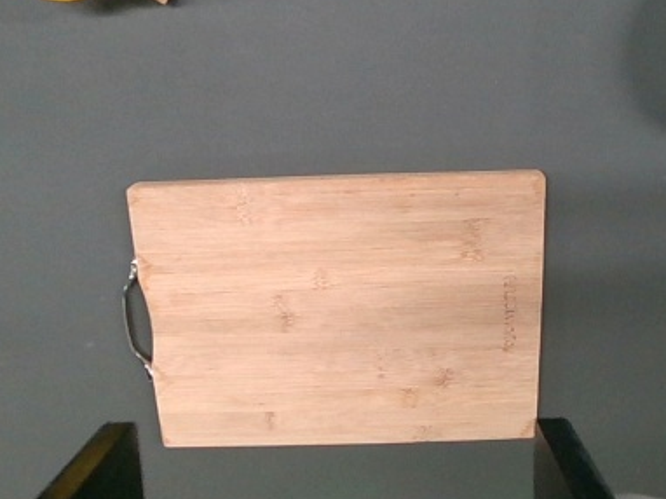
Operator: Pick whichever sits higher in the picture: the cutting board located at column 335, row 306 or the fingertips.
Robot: the cutting board located at column 335, row 306
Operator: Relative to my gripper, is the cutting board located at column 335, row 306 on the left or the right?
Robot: left
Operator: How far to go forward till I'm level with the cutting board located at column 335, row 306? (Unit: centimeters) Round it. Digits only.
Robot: 39
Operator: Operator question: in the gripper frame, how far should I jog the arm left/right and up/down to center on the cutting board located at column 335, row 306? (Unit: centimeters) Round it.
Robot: left: 3, down: 5
